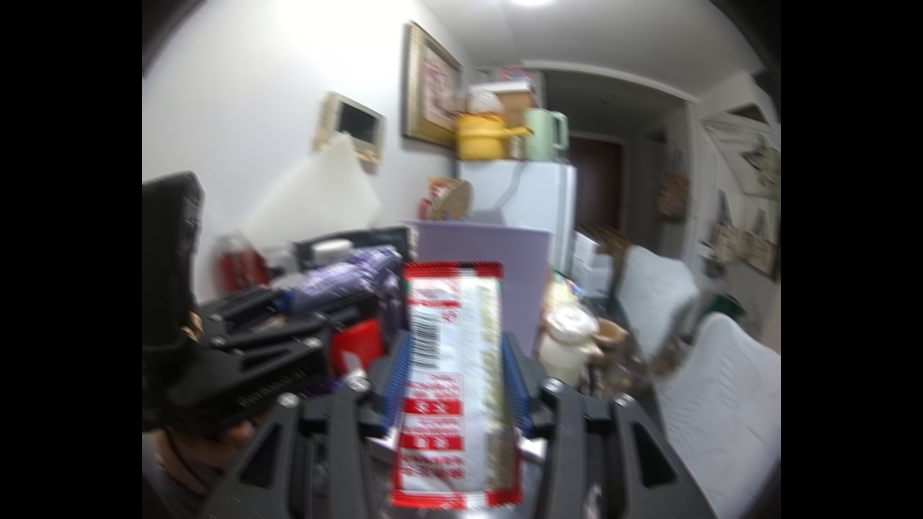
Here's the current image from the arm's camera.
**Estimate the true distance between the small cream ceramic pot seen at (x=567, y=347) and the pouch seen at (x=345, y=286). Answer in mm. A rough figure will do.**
~342 millimeters

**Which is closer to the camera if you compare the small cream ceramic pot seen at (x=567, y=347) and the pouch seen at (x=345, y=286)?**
the pouch

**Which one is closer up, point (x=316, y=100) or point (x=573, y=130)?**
point (x=316, y=100)

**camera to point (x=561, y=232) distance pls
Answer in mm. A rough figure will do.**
~979 millimeters

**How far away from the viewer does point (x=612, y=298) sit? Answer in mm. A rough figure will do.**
~752 millimeters

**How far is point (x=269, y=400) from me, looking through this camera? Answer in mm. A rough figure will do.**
~69 millimeters

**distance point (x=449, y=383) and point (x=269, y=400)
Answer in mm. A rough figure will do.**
~82 millimeters

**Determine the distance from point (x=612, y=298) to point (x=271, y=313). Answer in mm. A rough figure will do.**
~927 millimeters

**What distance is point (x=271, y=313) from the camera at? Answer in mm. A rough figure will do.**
~138 millimeters

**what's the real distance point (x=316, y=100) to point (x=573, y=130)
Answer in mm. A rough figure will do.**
~3759 millimeters

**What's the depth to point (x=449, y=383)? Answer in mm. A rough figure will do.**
~105 millimeters

